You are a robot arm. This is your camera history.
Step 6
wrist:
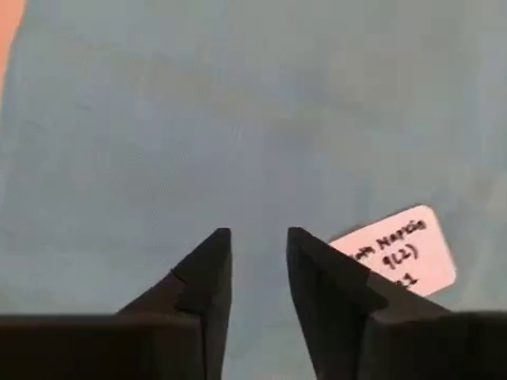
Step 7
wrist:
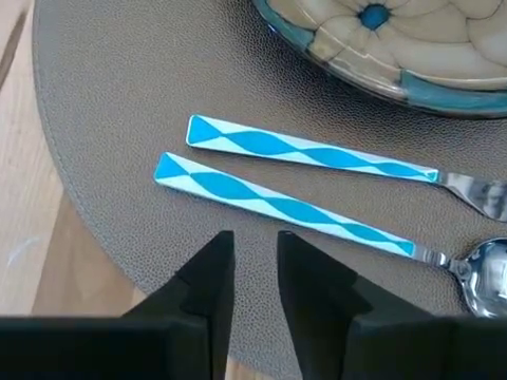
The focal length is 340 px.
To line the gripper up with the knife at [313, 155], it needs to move 0.031 m to the right.
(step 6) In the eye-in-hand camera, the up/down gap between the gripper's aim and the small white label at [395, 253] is 0.019 m down.
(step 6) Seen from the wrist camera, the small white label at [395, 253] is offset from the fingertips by 0.060 m to the right.
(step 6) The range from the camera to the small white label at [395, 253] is 0.143 m.
